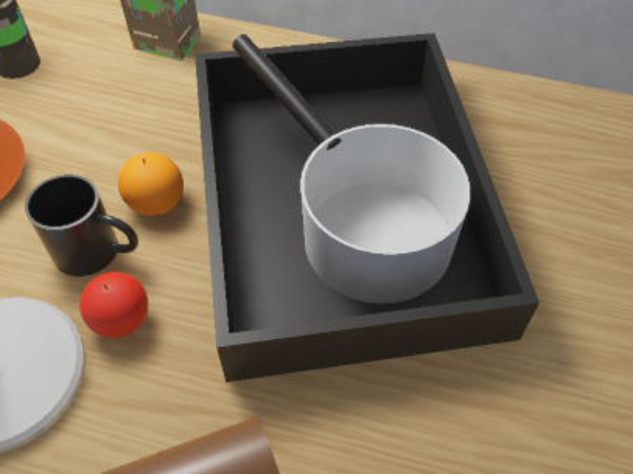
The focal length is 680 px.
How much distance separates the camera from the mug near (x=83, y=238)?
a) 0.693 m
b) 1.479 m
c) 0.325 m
a
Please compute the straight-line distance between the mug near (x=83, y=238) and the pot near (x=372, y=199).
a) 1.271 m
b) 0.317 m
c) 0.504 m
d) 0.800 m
b
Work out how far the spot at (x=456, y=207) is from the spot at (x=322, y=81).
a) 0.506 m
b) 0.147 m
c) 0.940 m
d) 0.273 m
d
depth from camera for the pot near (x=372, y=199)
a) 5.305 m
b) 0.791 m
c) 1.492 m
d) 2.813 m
b
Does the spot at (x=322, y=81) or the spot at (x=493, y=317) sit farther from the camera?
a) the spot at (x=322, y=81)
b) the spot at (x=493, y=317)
a
